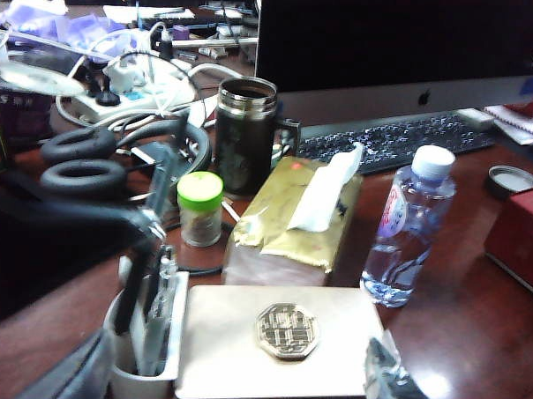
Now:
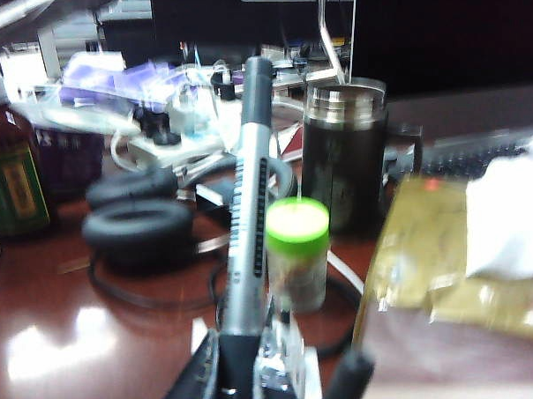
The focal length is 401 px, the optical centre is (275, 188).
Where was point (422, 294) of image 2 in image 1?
[259, 239]
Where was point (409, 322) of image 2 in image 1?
[251, 254]
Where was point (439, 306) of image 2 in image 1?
[267, 246]
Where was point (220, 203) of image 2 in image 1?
[151, 162]
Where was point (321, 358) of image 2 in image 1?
[209, 274]
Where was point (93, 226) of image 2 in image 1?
[48, 178]
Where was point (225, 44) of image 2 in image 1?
[166, 0]
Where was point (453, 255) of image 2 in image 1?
[285, 217]
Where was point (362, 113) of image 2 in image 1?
[257, 108]
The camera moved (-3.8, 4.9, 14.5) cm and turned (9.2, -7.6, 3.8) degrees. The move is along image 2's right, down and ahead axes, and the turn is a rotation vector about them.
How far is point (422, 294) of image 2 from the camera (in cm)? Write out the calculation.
In image 1: (259, 239)
Lens distortion: small
Corrected for the turn = (259, 239) rotated by (-9.2, 7.6, -3.8) degrees = (319, 306)
Shift in x = 319 - 422 = -103 px
Pixels from centre = 319 - 275 = 44 px
Depth = (focal length · move right - pixels from centre · move ahead) / shift = (401 · (-3.8) - 44 · 14.5) / (-103) = (-1523.8 - 638) / (-103) = -2161.8 / (-103) = 21.0 cm
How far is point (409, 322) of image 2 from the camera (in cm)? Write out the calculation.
In image 1: (251, 254)
Lens distortion: small
Corrected for the turn = (251, 254) rotated by (-9.2, 7.6, -3.8) degrees = (311, 322)
Shift in x = 311 - 409 = -98 px
Pixels from centre = 311 - 275 = 36 px
Depth = (focal length · move right - pixels from centre · move ahead) / shift = (401 · (-3.8) - 36 · 14.5) / (-98) = (-1523.8 - 522) / (-98) = -2045.8 / (-98) = 20.9 cm
